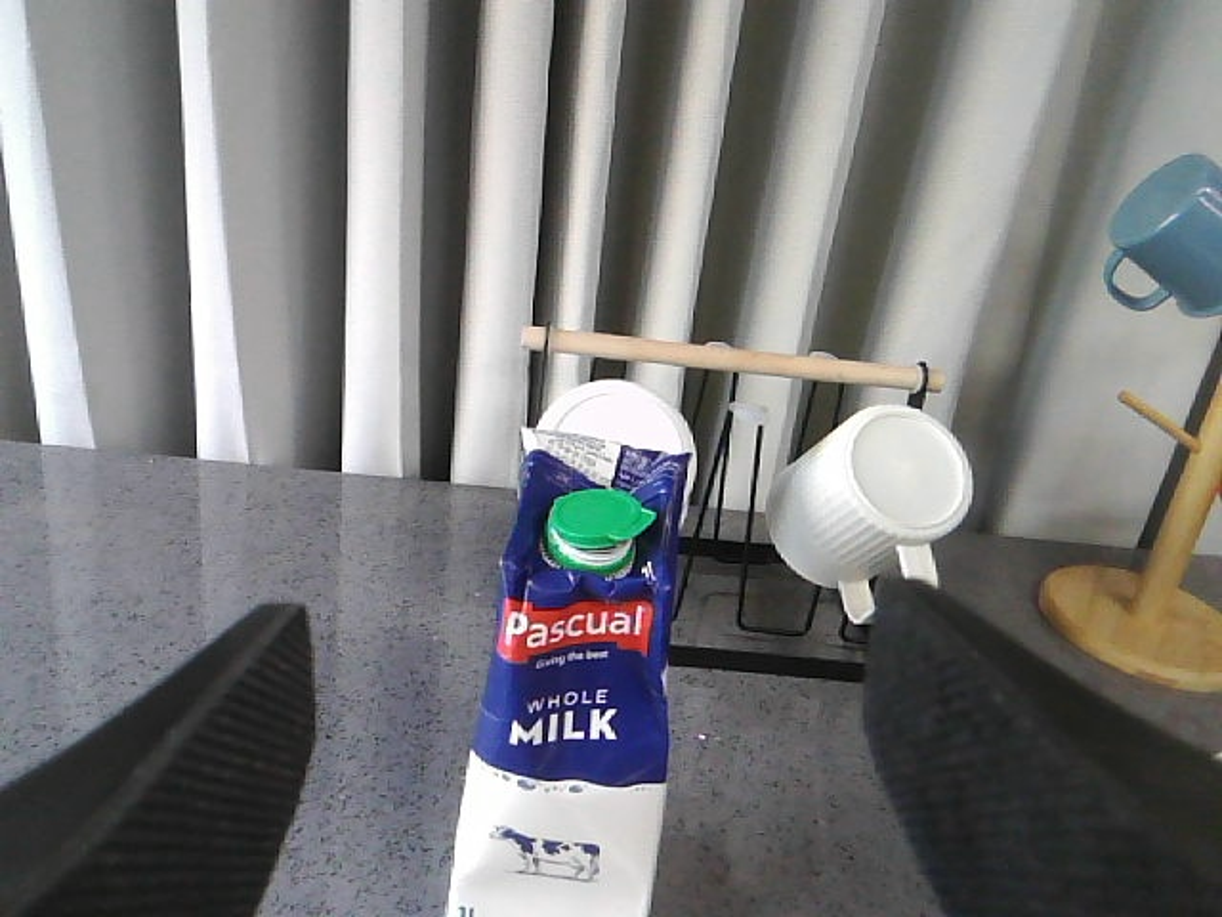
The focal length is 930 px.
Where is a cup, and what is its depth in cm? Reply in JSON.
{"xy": [881, 488], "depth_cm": 47.6}
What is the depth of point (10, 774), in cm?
41.9
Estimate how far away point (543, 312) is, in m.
0.696
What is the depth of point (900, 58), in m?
0.631
